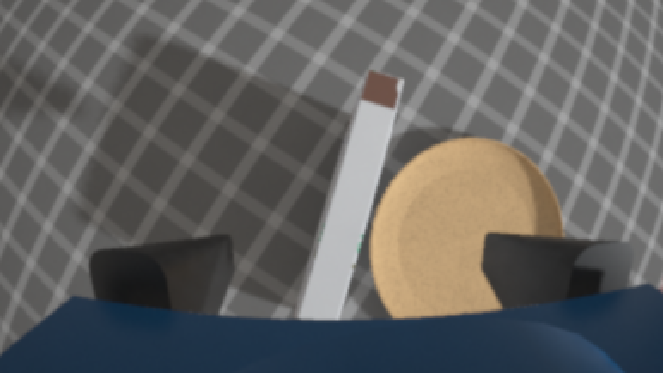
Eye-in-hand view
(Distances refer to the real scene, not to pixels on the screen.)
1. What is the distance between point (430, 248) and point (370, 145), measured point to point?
approx. 13 cm
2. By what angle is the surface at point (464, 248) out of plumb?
approx. 90 degrees
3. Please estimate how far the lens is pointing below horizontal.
approx. 85 degrees
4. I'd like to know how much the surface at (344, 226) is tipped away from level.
approx. 0 degrees
